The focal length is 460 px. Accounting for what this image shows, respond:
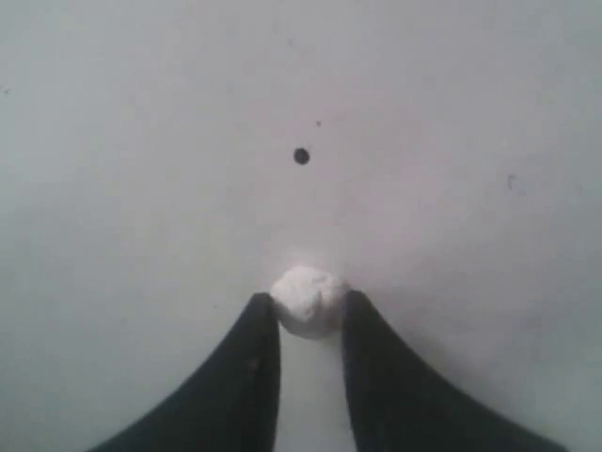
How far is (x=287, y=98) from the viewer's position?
116 millimetres

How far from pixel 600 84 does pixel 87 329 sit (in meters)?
0.164

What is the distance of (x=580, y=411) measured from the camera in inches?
4.98

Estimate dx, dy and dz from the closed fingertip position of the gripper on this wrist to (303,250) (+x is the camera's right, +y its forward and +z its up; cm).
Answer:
(-0.1, 0.9, 2.2)

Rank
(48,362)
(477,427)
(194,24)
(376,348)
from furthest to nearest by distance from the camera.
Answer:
(48,362), (194,24), (376,348), (477,427)

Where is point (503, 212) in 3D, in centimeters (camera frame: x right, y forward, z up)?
(4.9, 11.3, -0.1)

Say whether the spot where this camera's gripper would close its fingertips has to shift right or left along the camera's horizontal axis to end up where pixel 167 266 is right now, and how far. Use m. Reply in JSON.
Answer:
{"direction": "left", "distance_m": 0.042}

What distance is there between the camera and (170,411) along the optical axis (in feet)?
0.230

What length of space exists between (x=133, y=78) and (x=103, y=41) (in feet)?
0.038

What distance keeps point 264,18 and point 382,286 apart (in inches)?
2.97

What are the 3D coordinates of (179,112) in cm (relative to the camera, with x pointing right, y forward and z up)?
(-3.2, 12.5, 2.5)

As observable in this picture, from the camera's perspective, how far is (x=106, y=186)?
0.455ft

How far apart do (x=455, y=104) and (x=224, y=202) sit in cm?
6.6

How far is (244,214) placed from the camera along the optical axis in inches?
5.13

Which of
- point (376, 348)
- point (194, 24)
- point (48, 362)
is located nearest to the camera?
point (376, 348)

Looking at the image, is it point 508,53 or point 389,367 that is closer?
point 389,367

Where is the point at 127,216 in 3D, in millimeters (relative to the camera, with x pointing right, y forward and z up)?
(-52, 140, -3)

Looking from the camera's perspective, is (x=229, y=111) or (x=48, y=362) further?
(x=48, y=362)

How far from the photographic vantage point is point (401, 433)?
62 mm

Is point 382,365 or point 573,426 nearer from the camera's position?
point 382,365

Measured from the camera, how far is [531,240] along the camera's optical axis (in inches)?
4.49

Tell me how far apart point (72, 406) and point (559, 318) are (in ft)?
0.547

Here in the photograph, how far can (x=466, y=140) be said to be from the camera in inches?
4.32

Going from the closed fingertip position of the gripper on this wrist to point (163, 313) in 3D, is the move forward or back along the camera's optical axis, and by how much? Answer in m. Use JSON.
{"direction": "forward", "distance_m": 0.029}

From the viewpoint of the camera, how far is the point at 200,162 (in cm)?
12.8

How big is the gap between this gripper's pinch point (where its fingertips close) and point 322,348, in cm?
2.2
